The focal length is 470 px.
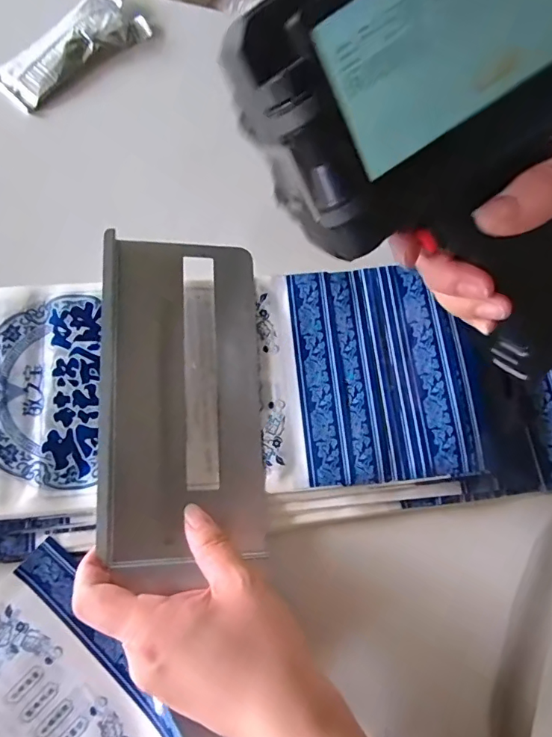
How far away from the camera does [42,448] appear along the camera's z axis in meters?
0.283

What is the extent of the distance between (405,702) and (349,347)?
0.744 ft

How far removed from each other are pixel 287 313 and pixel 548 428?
202 mm

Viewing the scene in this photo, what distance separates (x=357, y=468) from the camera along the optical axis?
0.992 ft

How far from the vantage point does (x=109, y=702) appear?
25.8cm

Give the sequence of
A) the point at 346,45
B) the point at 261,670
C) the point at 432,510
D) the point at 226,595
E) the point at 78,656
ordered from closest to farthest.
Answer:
the point at 346,45, the point at 261,670, the point at 226,595, the point at 78,656, the point at 432,510

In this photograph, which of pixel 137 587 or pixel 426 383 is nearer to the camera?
pixel 137 587

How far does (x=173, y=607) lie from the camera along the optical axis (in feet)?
0.727

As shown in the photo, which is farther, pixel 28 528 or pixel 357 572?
pixel 357 572

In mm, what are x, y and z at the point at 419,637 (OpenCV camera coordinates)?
(92, 173, 294)

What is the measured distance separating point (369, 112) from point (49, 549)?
283 mm

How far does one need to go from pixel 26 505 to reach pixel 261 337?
182 mm

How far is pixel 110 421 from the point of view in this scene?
0.288m

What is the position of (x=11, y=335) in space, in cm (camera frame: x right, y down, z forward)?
(-17.3, -2.1, 30.5)

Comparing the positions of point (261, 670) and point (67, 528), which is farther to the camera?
point (67, 528)

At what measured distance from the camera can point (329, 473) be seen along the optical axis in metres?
0.302

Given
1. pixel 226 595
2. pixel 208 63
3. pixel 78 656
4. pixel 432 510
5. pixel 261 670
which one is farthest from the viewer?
pixel 208 63

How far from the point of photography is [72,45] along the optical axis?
396mm

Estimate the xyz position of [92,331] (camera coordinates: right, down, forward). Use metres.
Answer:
(-0.121, -0.023, 0.311)

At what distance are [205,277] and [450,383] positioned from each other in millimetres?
182

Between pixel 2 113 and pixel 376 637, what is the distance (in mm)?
476

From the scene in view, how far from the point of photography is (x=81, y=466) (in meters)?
0.285

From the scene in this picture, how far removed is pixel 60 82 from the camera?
1.288 ft
